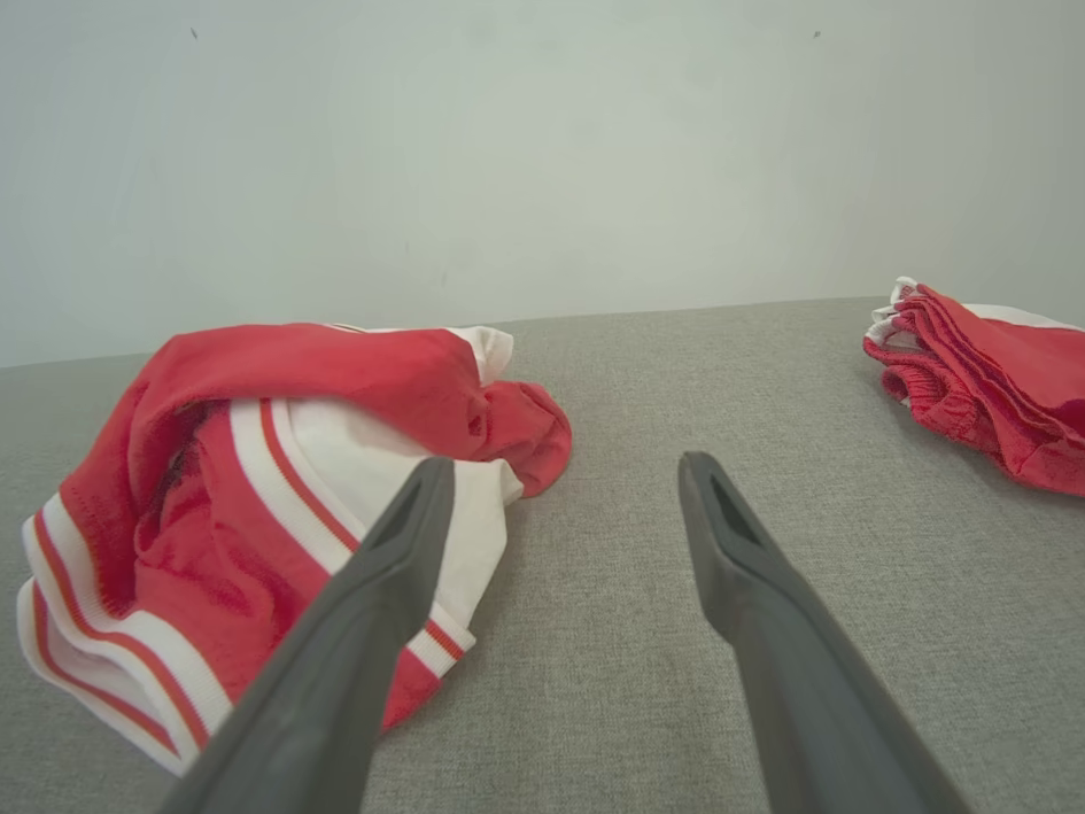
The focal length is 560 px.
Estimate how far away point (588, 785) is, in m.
0.17
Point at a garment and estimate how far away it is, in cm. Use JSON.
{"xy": [277, 423], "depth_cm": 17.6}
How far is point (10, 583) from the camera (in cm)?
23.2
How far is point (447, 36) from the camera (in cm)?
50.5
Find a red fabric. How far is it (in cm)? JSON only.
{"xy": [200, 560], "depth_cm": 18.4}
